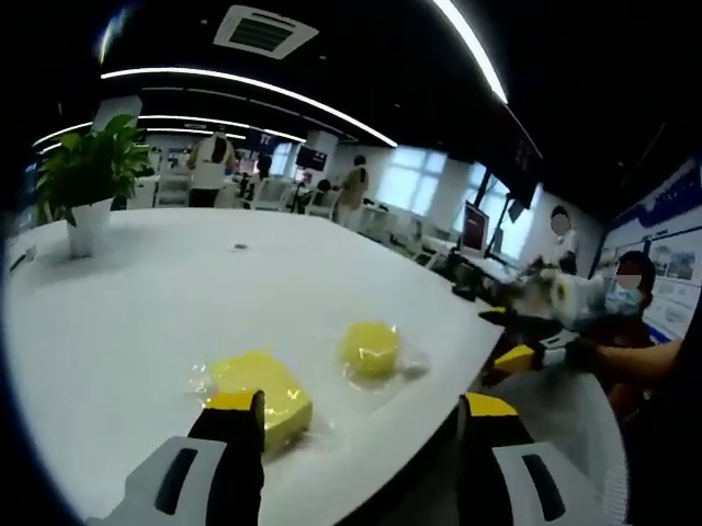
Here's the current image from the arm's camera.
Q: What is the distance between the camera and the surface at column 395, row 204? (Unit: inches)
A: 203.4 in
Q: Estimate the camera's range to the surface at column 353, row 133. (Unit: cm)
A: 499.6 cm
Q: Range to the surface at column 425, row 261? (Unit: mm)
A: 2451 mm
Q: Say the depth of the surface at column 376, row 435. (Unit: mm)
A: 205 mm
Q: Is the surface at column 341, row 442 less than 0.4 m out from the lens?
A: Yes
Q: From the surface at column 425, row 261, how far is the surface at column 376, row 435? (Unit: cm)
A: 237.9 cm
